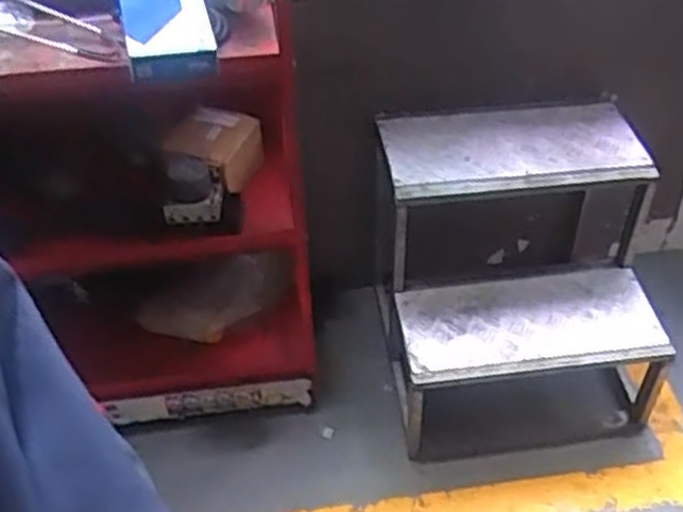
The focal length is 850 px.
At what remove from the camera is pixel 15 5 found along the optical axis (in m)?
1.209

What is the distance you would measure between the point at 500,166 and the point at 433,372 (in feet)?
1.281

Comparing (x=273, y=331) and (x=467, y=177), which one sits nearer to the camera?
(x=467, y=177)

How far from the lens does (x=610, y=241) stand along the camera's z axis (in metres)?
2.009

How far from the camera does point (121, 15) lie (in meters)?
1.201

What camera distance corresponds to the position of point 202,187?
1410 millimetres

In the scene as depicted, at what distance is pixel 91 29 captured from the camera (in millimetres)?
1189

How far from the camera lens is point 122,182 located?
1455mm

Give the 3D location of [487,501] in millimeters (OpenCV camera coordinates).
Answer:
(275, 464, 1584)

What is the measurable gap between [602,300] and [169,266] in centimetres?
83.5

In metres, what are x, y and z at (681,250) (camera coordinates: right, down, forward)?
(0.864, -0.015, 2.109)

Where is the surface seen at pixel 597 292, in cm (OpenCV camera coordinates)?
(50.9, 7.3, 165.7)

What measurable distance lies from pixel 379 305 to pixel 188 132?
635 millimetres

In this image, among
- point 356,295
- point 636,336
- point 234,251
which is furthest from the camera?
point 356,295

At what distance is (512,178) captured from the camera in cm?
150.0

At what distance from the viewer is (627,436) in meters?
1.635

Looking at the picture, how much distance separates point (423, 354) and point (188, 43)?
0.714 metres

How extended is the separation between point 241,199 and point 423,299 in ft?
1.352

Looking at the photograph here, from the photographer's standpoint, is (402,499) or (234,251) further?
(402,499)

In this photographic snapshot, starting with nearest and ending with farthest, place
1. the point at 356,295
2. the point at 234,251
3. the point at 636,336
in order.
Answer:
1. the point at 234,251
2. the point at 636,336
3. the point at 356,295

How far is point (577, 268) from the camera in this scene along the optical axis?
1.710m

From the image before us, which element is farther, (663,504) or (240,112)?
(663,504)

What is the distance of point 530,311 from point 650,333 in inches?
9.04
